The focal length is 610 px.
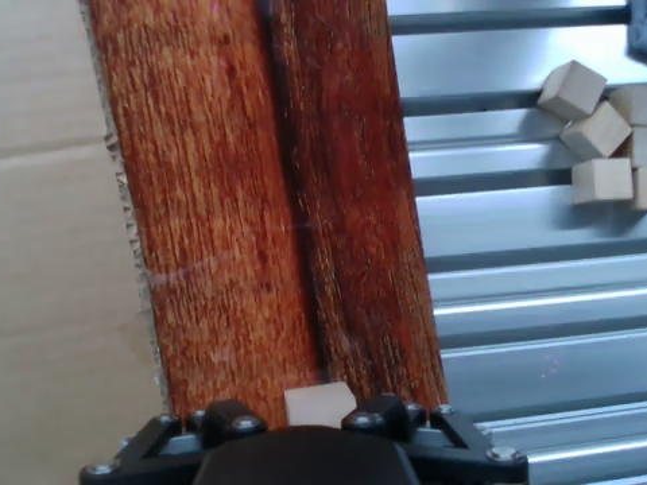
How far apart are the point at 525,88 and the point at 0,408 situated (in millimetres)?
289

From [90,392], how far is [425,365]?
0.158 meters

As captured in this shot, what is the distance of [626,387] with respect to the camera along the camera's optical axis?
31.8cm

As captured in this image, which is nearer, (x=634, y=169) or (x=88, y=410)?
(x=88, y=410)

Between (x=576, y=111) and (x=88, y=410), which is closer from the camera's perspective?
(x=88, y=410)

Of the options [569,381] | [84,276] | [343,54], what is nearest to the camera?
[84,276]

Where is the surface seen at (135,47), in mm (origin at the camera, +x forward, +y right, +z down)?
(280, -87, -90)

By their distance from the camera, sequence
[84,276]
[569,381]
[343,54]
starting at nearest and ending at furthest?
[84,276], [343,54], [569,381]

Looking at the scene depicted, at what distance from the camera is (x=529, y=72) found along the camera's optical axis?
307mm

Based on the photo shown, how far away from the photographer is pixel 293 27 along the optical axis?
290 mm

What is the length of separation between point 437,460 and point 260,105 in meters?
0.197

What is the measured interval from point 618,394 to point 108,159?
0.278 m

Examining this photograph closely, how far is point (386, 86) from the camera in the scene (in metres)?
0.297

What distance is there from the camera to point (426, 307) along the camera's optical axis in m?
0.302

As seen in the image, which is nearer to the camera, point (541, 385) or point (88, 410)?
point (88, 410)

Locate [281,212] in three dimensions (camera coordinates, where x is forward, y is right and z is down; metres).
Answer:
(0.291, -0.020, -0.015)

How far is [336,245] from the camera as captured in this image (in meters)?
0.295

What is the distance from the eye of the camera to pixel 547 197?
1.018ft

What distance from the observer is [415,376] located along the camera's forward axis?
302mm

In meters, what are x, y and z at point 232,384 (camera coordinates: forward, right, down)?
(0.290, -0.043, 0.068)

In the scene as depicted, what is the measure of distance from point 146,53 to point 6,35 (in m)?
0.060

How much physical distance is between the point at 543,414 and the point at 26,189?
27.1 cm

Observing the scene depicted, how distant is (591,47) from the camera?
12.26 inches
